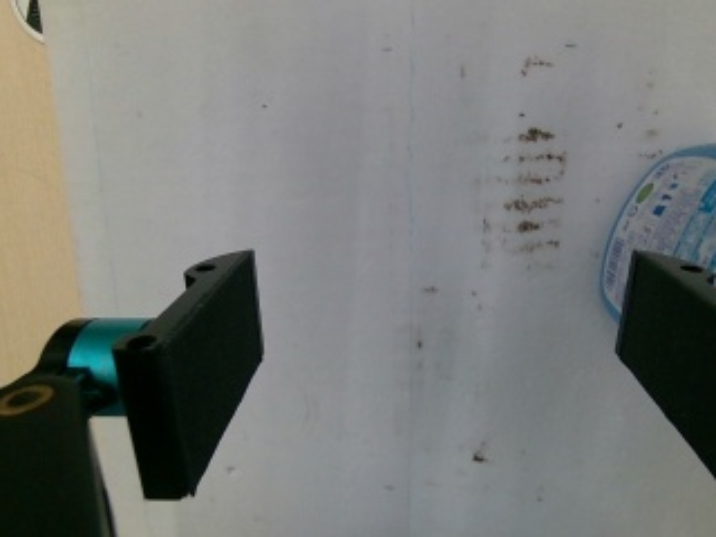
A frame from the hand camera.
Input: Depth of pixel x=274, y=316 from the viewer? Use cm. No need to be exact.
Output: Approx. 29cm
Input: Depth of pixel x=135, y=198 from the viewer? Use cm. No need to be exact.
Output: Approx. 29cm
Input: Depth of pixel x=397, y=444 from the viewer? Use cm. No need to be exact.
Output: Approx. 29cm
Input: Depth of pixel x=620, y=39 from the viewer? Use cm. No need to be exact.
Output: Approx. 22cm
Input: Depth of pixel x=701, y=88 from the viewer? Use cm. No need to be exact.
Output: Approx. 21cm
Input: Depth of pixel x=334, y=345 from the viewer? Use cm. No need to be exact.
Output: Approx. 28cm
